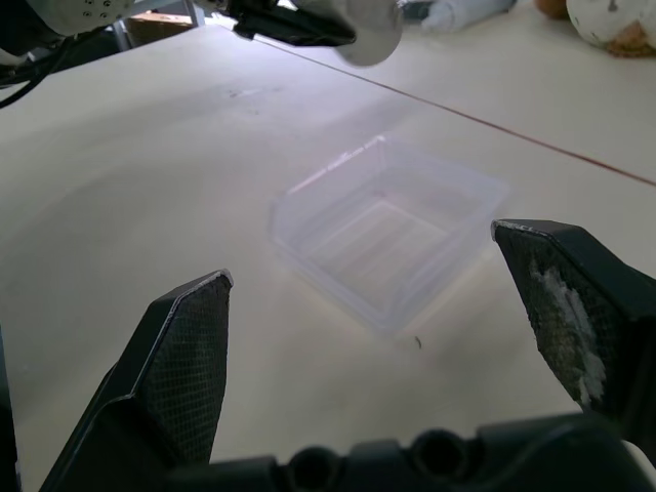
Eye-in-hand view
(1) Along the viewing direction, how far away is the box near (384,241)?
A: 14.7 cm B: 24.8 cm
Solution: B
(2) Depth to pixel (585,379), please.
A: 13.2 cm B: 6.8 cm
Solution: B
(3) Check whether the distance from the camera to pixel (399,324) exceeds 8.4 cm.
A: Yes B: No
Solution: A
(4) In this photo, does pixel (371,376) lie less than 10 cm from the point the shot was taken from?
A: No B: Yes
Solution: A
